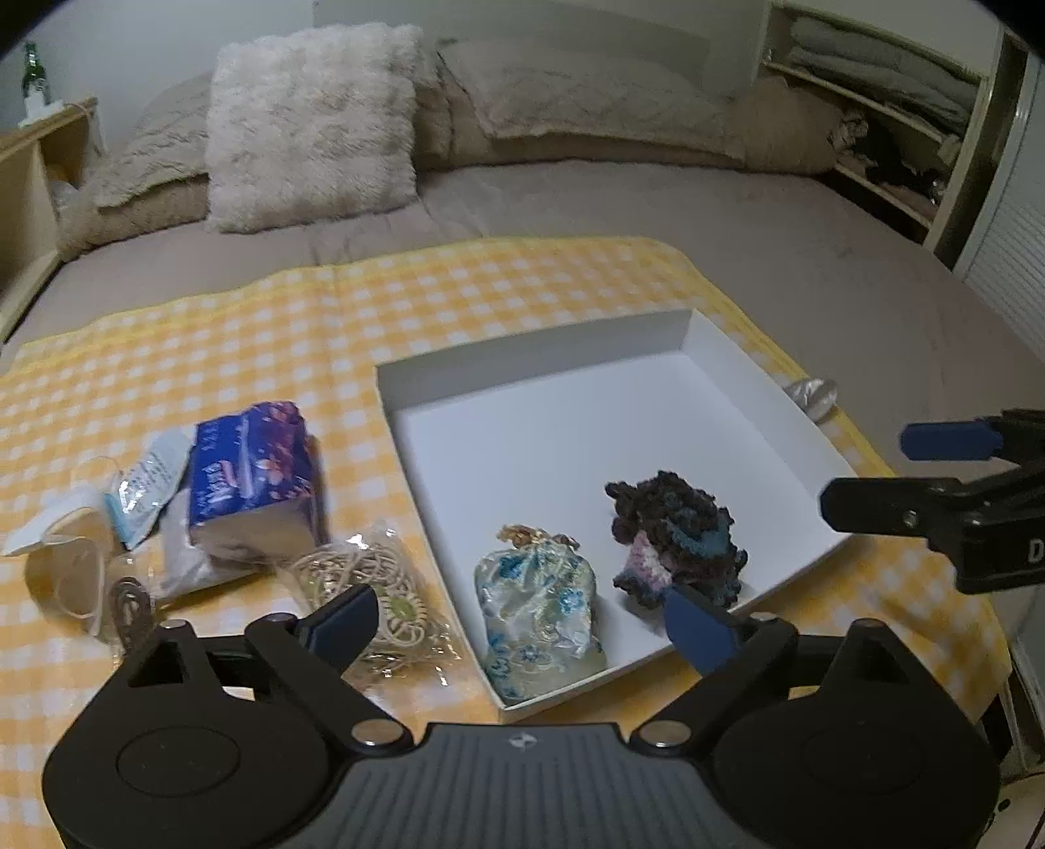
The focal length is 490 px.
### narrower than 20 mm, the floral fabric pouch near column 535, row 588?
No.

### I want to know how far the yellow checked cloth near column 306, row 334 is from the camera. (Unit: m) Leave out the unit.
0.456

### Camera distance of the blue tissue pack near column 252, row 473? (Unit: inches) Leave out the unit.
10.5

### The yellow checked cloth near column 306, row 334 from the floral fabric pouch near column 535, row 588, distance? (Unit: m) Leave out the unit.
0.366

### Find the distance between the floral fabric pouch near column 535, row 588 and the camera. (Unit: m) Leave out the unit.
0.256

